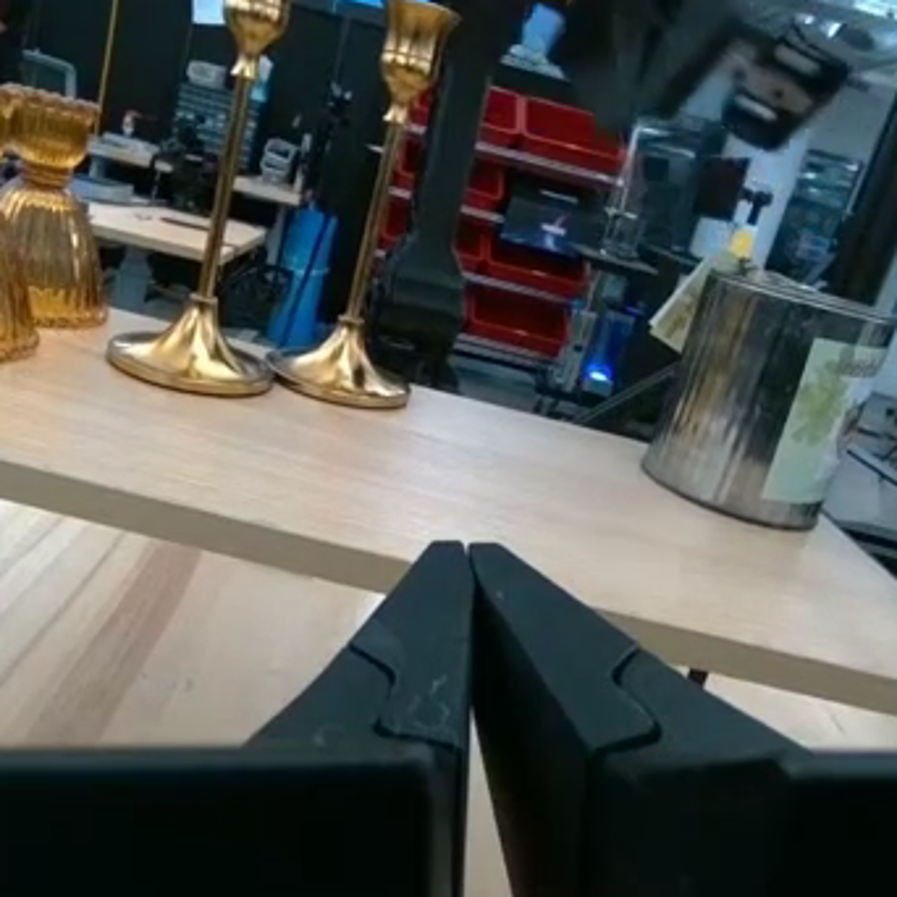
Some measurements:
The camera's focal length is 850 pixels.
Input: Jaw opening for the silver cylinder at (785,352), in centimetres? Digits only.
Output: 7.0
